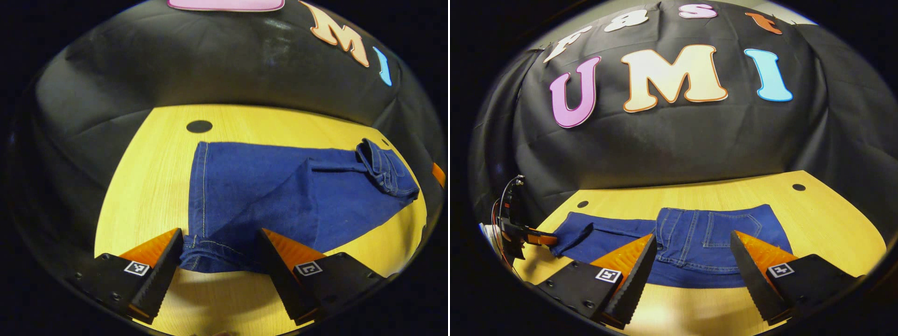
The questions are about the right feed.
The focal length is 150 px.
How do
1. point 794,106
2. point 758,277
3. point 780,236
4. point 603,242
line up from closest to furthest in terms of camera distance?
1. point 758,277
2. point 780,236
3. point 603,242
4. point 794,106

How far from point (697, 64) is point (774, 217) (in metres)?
0.61

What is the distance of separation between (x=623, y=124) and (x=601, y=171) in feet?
0.82

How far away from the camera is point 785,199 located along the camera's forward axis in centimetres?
38.2

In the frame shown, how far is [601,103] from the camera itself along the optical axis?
0.47 meters

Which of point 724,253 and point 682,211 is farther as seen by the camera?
point 682,211

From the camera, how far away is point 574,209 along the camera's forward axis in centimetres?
50.9

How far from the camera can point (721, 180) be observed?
59.2 centimetres

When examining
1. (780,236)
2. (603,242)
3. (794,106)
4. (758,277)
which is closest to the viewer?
(758,277)

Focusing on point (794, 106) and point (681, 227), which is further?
point (794, 106)

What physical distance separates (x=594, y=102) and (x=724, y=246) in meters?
0.65

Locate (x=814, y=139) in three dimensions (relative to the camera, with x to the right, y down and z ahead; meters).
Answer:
(0.696, -0.172, 0.484)

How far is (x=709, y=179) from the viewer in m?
0.59

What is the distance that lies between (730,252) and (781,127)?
554mm

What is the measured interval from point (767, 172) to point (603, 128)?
70.5 centimetres

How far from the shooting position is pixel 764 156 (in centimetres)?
52.8

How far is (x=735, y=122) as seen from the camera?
483 millimetres

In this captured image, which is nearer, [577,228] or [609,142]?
[577,228]

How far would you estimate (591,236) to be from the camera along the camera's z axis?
32.7 cm

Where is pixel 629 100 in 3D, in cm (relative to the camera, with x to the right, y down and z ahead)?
(-16.5, -27.2, 46.8)

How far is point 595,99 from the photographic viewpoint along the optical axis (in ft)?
1.50

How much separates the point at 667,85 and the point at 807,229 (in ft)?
2.19

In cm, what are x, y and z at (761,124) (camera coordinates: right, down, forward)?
(32.9, -19.0, 47.6)
